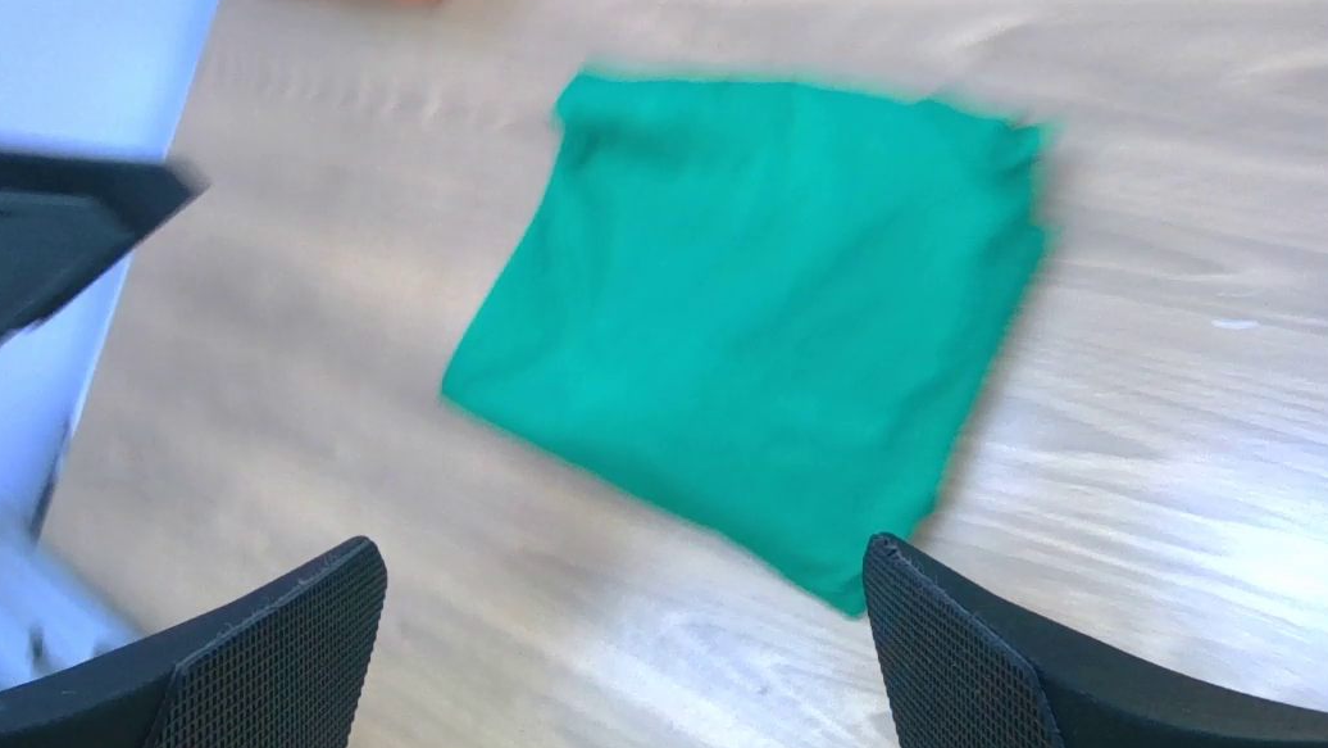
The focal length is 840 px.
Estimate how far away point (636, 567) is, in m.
0.400
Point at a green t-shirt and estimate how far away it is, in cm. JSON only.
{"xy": [771, 307], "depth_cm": 34.3}
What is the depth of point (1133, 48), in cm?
32.6
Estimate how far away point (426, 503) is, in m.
0.464
